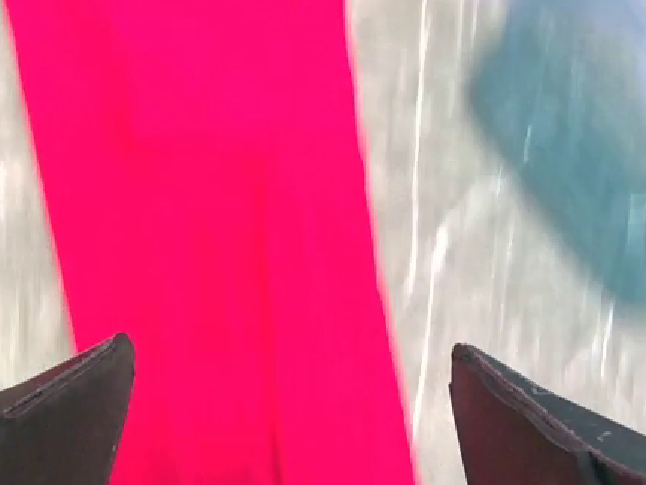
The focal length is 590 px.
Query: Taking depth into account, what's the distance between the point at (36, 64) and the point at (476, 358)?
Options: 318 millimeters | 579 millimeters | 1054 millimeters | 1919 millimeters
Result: 318 millimeters
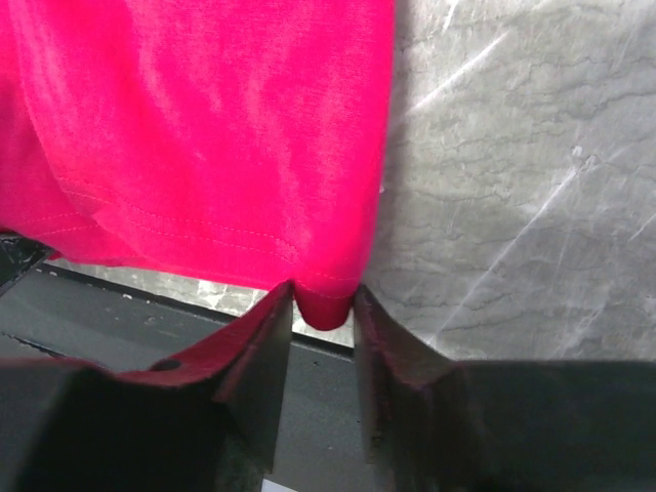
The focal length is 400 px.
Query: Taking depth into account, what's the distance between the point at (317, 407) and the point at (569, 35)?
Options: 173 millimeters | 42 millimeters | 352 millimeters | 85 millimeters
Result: 173 millimeters
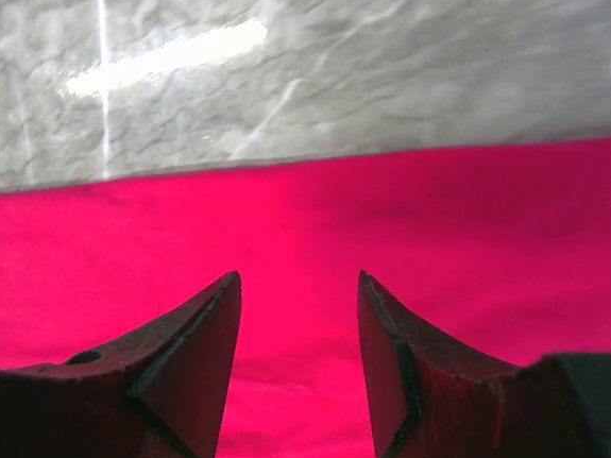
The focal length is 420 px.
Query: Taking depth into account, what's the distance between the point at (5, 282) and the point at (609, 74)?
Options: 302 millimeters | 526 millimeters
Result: 302 millimeters
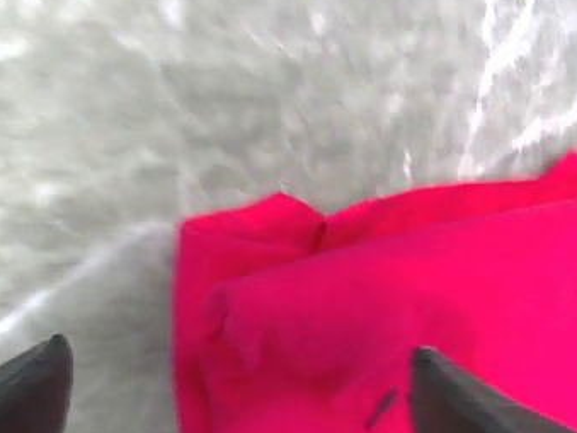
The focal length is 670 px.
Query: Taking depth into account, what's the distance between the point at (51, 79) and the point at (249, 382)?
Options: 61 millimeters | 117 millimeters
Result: 117 millimeters
